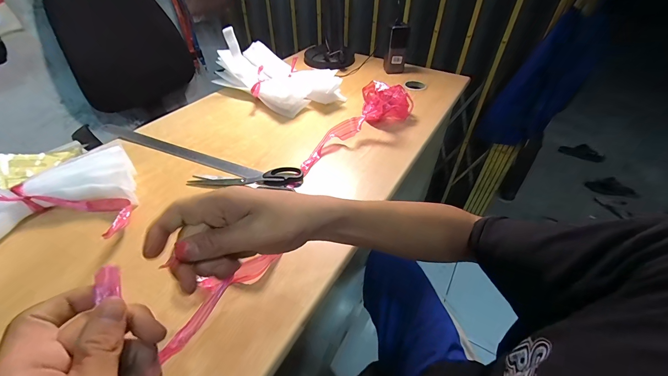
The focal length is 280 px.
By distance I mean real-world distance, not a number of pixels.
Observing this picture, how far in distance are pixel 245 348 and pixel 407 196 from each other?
4.085ft

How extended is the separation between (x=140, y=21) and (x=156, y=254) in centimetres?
139.9

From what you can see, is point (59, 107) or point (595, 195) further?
point (595, 195)

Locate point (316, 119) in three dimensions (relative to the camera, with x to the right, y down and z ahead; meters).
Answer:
(-0.044, -0.166, 0.694)

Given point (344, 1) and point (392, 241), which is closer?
point (392, 241)

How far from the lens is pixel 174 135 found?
0.639 metres

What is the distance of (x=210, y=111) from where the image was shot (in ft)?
2.405

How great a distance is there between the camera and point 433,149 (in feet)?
4.229

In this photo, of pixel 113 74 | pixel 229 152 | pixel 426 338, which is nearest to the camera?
pixel 426 338

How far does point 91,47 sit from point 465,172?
1622mm

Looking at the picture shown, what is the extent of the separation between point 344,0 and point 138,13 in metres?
0.840

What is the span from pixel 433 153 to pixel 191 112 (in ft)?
3.287

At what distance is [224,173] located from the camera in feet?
1.737

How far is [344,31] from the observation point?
1.171 m

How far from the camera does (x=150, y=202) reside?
0.483 m

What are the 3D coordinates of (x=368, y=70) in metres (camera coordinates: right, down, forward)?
(0.110, -0.375, 0.904)

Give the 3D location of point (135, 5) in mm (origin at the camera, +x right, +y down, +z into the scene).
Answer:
(-800, -731, 1141)

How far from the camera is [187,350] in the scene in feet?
1.025

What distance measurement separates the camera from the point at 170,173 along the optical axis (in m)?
0.535

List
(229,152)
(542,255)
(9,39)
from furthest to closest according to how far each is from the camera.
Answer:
(9,39) → (229,152) → (542,255)

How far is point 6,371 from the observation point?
0.136 m

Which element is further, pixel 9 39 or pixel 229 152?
pixel 9 39

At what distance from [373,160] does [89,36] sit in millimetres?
1283
